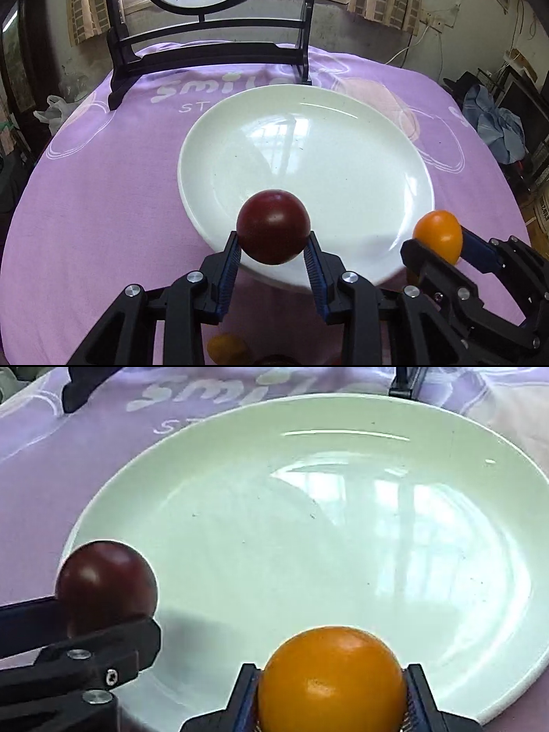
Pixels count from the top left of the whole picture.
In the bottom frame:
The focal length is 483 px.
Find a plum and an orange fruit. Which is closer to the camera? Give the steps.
Plum: pixel (105, 582), depth ≈ 15.2 cm
Orange fruit: pixel (332, 704), depth ≈ 10.0 cm
Depths: 10.0 < 15.2
Closer to the camera: orange fruit
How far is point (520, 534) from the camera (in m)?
0.234
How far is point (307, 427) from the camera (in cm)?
31.4
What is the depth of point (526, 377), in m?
0.367
